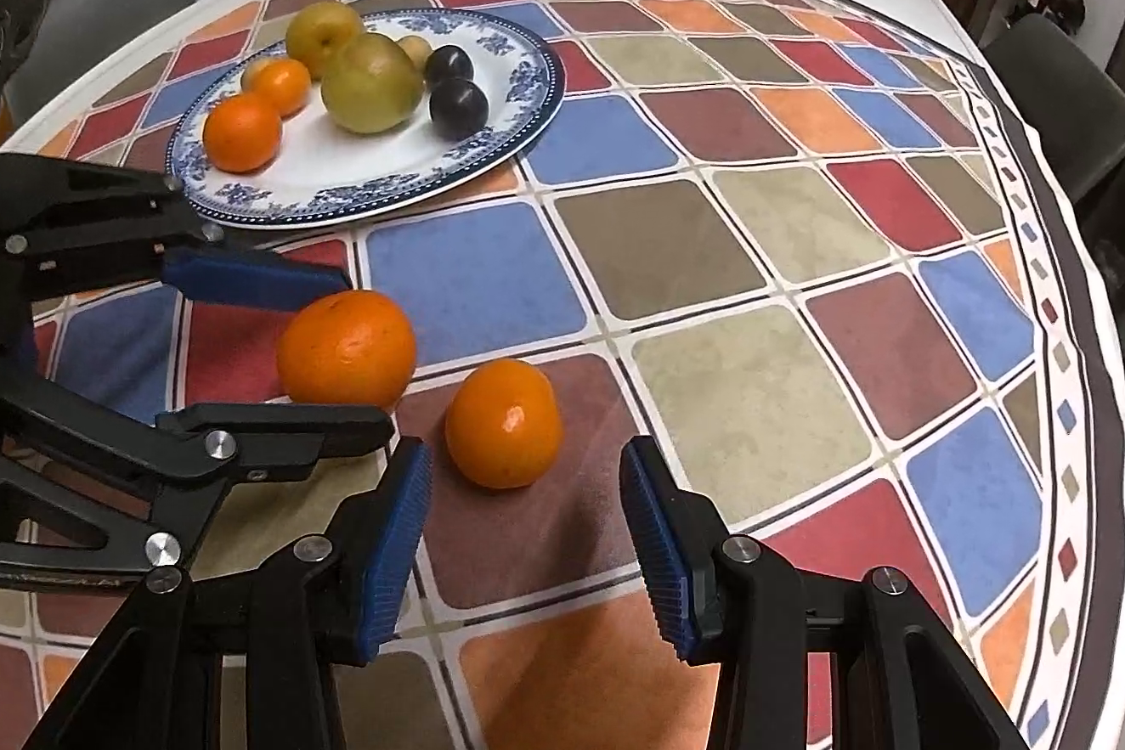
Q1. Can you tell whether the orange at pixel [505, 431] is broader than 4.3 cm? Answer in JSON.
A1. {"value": false}

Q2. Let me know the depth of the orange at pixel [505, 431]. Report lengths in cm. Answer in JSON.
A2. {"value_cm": 12}

